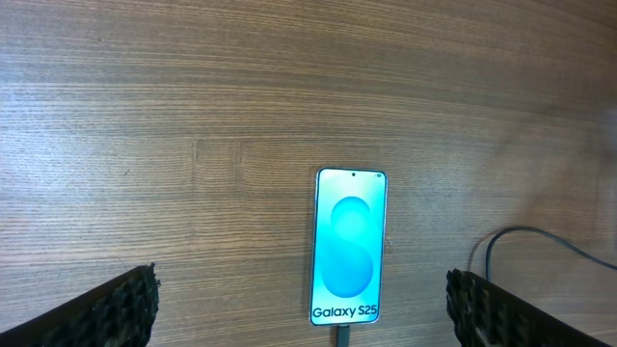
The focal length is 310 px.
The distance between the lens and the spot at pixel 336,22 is 30.1 cm.
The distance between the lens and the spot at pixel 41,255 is 23.4 cm.
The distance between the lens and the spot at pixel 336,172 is 29.0 cm.
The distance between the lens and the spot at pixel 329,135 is 29.7 cm.
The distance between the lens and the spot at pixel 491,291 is 7.9 cm.
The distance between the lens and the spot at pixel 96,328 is 7.0 cm.
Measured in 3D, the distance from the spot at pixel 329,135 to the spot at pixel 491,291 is 23.0 cm.
